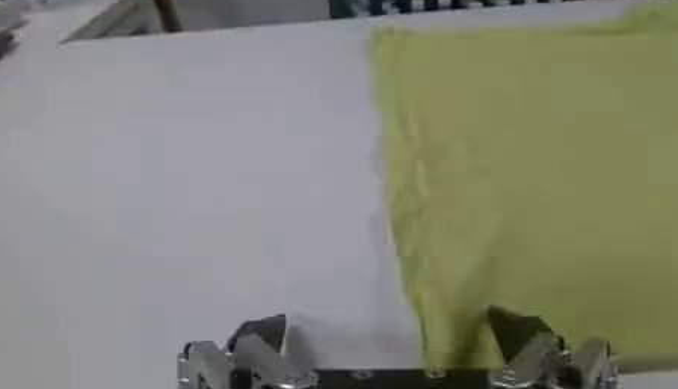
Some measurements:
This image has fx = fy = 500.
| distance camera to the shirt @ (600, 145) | 332 mm. |
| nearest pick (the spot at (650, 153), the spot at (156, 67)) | The spot at (650, 153). |
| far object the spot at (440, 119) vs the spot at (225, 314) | The spot at (440, 119). |
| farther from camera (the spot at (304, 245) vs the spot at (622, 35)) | The spot at (622, 35). |
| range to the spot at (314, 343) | 226 mm. |
